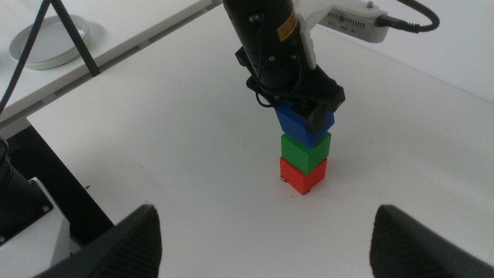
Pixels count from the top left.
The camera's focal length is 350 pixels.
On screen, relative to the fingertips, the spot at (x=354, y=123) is higher.
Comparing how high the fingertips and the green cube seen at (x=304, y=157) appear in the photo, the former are lower.
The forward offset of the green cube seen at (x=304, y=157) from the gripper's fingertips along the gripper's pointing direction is 12.7 inches.
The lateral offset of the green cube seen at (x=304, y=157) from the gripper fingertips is 2.7 inches to the right.
